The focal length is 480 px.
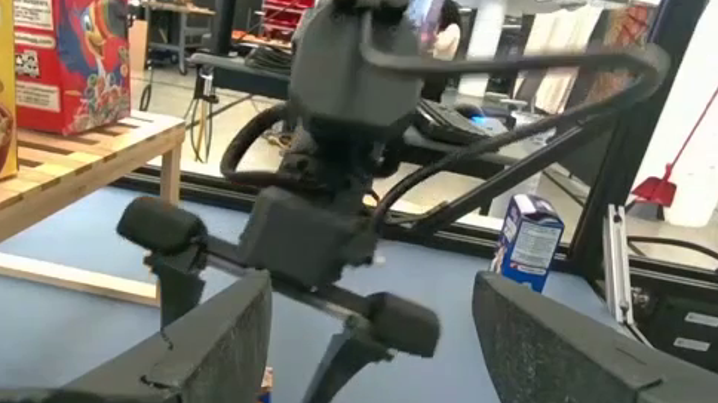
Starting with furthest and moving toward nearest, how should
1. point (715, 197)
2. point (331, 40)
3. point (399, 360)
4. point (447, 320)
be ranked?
point (715, 197), point (447, 320), point (399, 360), point (331, 40)

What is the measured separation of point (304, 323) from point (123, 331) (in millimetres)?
153

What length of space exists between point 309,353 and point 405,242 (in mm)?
288

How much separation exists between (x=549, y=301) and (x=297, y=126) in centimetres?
21.1

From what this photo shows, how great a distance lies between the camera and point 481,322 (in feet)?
0.34

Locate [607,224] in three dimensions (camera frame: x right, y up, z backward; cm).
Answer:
(31.4, -2.9, -62.6)

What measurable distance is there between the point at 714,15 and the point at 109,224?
428.1cm

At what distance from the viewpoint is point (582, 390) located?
0.226 feet

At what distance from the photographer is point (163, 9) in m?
5.19

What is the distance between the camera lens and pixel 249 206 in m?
0.66

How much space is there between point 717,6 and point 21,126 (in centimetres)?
440.3

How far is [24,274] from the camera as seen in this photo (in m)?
0.41

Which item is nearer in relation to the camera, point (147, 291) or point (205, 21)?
point (147, 291)

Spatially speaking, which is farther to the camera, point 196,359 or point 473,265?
point 473,265

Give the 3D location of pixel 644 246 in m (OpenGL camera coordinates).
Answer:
(0.464, -0.074, -0.806)

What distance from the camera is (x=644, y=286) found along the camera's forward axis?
0.66 m

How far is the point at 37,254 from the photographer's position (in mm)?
454

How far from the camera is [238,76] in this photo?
3.388 feet

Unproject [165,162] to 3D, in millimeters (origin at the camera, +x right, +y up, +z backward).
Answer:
(-155, 31, -376)

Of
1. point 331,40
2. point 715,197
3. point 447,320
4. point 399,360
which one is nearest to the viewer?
point 331,40

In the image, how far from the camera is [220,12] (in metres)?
1.09

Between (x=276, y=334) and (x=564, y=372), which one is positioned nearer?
(x=564, y=372)

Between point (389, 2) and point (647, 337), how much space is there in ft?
2.16
